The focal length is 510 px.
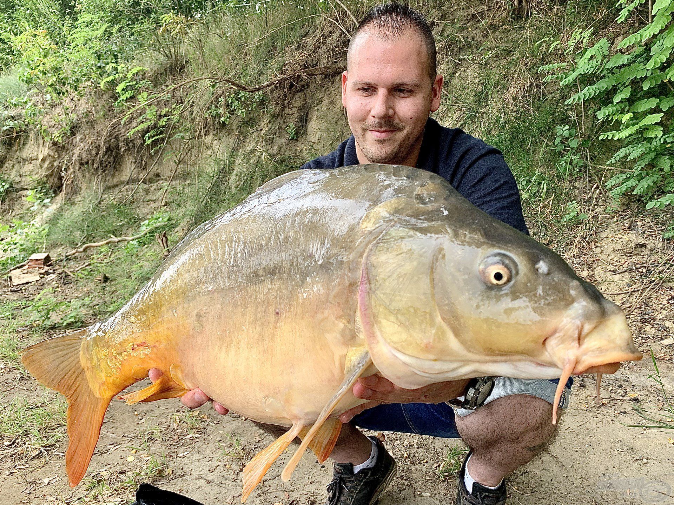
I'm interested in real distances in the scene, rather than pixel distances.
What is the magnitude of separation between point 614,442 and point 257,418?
1.65 meters

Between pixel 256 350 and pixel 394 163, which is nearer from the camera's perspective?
pixel 256 350

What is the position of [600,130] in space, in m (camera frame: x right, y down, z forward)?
(1.92, -0.89, 3.73)

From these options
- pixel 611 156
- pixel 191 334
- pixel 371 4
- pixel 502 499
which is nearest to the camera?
pixel 191 334

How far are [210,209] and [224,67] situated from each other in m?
1.64

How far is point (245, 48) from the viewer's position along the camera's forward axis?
5527 mm

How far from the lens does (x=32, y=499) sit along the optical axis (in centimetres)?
224

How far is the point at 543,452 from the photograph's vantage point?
2164 millimetres

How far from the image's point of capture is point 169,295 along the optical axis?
1.43m

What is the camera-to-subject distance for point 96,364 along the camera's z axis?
1.58 metres

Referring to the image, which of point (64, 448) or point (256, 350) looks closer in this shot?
point (256, 350)

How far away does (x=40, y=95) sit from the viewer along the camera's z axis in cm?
717

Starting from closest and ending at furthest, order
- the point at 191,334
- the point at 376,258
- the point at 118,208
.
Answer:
the point at 376,258
the point at 191,334
the point at 118,208

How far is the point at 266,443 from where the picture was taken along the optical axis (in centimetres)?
251

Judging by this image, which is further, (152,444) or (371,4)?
(371,4)

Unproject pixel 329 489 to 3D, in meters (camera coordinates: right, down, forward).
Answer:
(-0.03, 0.96, 2.07)

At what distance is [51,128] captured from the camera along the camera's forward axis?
7.09m

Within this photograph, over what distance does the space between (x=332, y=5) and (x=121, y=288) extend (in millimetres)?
3347

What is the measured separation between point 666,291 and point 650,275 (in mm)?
137

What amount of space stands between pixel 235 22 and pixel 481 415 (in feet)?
17.6

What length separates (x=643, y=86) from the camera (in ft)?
10.6

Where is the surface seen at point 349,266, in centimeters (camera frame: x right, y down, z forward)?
(3, 3, 113)

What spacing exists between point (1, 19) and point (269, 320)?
30.7 ft
